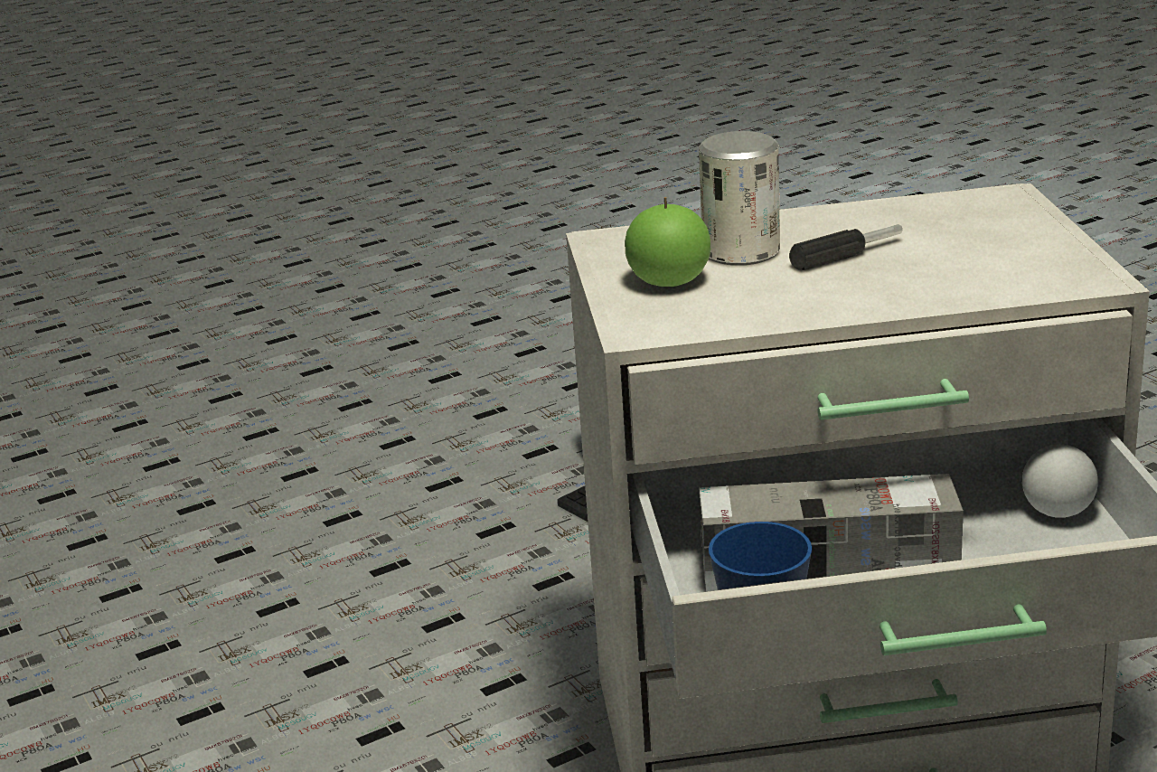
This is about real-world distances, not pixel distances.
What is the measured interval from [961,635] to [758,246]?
1.446ft

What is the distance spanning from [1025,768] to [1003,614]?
397 mm

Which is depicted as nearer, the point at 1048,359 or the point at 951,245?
the point at 1048,359

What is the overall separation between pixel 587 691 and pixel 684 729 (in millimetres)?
326

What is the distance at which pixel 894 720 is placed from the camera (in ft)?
5.39

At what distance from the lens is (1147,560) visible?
4.446 ft

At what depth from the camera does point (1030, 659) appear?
1.63 m

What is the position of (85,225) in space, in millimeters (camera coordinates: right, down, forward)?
(-996, -324, 3448)

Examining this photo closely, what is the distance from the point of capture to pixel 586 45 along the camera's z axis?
14.530 feet

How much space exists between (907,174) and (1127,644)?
63.64 inches

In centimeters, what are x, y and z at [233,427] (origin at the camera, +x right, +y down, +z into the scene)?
(-52.3, 6.2, 258.9)

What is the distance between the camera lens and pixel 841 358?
1.47 meters

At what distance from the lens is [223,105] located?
416.1cm

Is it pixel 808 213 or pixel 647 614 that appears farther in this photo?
pixel 808 213

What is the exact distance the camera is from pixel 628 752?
65.77 inches

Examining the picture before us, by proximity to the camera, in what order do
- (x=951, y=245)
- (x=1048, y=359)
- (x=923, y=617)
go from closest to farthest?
(x=923, y=617) < (x=1048, y=359) < (x=951, y=245)

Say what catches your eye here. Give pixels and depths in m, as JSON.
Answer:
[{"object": "box", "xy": [847, 521], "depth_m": 1.457}, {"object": "can", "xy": [740, 196], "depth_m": 1.570}]

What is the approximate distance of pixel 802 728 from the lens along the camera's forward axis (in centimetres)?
163.4
